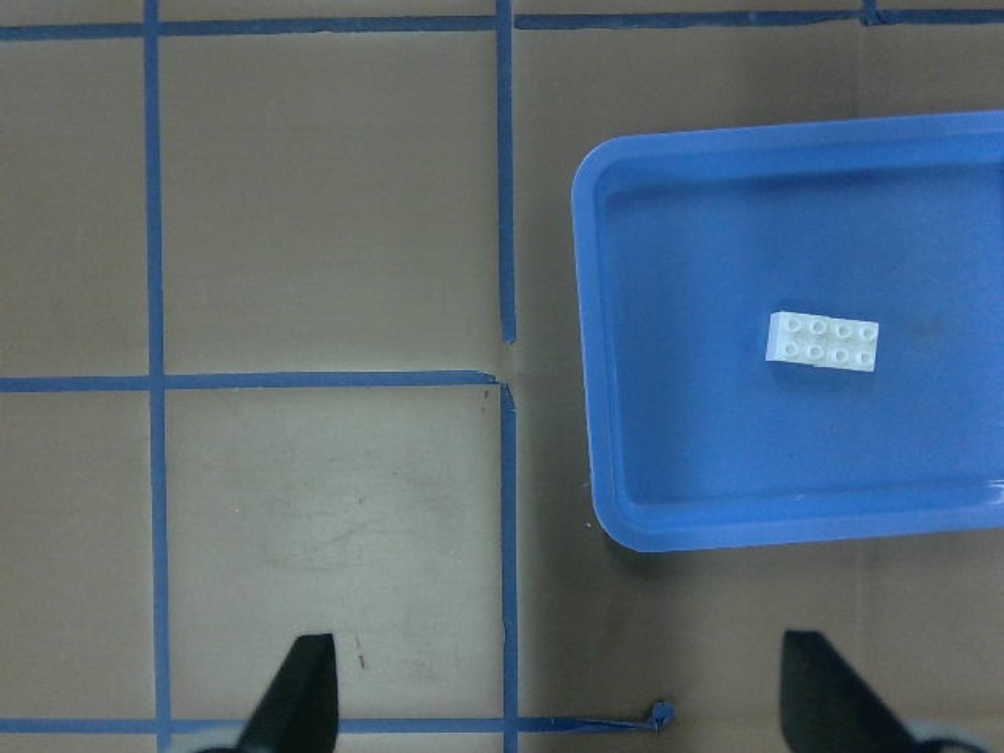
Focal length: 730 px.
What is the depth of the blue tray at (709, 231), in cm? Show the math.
Physical size ~ 25.8 cm
Edges: (785, 125), (815, 540)
Size in pixels = sqrt((815 - 785)**2 + (540 - 125)**2) = 416 px
Distance = focal length * physical size / size in pixels = 730 * 25.8 / 416 = 45.3 cm
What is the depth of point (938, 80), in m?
0.466
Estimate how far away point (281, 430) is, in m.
0.490
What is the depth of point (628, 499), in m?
0.485
